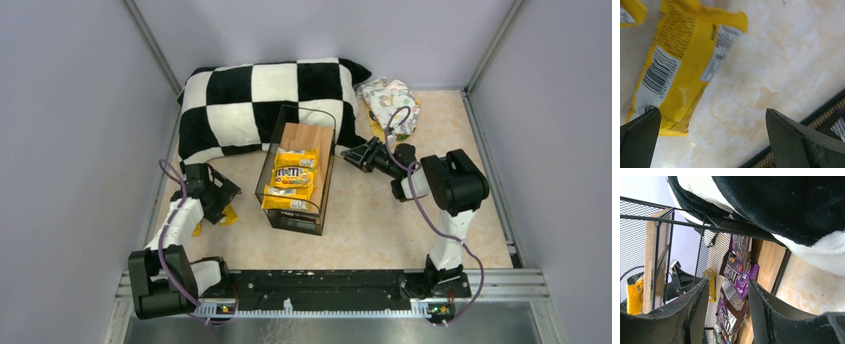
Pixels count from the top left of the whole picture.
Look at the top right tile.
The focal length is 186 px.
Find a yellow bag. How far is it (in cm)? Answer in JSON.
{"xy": [686, 56], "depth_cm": 11.3}
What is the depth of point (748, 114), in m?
0.209
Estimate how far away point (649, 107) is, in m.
0.129
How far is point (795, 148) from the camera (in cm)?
9.3
